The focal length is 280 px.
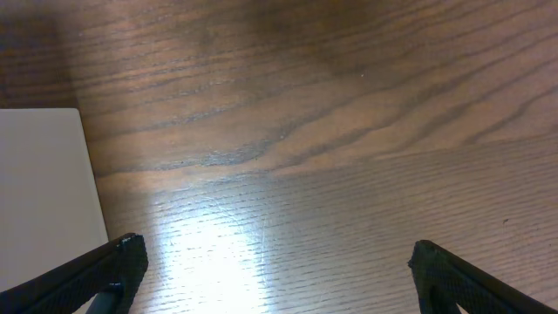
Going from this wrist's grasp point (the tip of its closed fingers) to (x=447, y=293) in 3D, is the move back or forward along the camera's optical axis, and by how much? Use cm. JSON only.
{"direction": "back", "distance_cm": 1.7}

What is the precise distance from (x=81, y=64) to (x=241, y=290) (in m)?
0.20

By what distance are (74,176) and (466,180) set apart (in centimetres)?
27.6

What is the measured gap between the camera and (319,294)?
0.22m

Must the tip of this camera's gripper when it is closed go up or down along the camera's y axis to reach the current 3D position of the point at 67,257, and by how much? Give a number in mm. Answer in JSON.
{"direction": "down", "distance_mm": 27}

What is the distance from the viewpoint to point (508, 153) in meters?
0.21

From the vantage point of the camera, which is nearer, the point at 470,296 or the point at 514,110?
the point at 470,296

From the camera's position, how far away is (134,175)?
0.666 ft

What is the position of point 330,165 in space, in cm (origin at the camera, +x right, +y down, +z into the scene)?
(3.9, 0.7, 20.6)

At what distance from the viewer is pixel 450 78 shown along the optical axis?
0.647ft

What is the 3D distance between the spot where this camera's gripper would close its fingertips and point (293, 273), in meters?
0.14

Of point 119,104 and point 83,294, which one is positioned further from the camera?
point 119,104

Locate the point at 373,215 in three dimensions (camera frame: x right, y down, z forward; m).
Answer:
(0.073, 0.045, 0.213)

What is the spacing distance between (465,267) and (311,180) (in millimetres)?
137

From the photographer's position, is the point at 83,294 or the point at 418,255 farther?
the point at 418,255

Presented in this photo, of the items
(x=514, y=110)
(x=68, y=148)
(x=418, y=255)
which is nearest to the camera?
(x=418, y=255)

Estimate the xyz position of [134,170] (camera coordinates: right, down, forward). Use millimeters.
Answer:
(-102, 11, 203)

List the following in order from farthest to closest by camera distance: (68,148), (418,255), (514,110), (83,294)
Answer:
(514,110) > (68,148) > (418,255) > (83,294)

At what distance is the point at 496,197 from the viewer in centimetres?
21.3

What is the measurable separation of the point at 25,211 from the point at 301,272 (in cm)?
17.8

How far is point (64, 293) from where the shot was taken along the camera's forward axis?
63mm

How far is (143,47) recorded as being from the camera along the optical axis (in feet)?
0.62

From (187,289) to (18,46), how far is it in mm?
206

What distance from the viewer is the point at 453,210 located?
0.701ft

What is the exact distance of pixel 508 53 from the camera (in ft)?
0.64

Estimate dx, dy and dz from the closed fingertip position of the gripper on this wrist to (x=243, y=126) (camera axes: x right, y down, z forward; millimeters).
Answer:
(-23, -56, 104)

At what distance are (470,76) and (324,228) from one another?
5.91 inches
